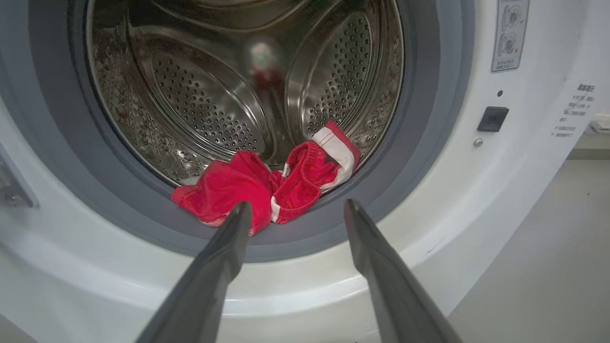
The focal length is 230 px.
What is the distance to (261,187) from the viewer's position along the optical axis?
293mm

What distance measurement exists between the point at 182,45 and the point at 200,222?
1.255 ft

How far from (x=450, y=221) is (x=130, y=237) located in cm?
33.3

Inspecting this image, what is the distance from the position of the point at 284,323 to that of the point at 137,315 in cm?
17.8

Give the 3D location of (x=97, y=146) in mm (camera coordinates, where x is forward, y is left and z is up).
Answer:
(199, 183, 34)

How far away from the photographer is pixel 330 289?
300mm

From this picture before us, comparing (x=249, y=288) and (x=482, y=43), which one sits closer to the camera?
(x=482, y=43)

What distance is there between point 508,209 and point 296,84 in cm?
42.0

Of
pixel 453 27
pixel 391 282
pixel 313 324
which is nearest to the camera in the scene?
pixel 391 282

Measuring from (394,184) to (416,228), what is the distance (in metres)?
0.074

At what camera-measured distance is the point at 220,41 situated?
43.9cm

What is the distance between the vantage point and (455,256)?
278 millimetres

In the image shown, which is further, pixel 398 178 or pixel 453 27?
pixel 398 178

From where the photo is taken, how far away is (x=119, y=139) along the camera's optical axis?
237 mm

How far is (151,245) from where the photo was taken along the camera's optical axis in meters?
0.232

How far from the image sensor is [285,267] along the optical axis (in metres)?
0.277

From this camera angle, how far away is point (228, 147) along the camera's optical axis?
1.884 ft

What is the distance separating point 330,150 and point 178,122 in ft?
1.363

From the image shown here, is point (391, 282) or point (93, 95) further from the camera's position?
point (93, 95)

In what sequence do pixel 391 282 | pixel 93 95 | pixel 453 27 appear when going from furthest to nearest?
pixel 93 95, pixel 453 27, pixel 391 282

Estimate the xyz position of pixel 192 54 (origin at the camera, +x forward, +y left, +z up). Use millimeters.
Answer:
(453, 225, 261)

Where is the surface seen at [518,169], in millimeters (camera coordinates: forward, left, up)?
(214, -203, 14)

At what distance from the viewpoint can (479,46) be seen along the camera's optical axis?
0.547 feet
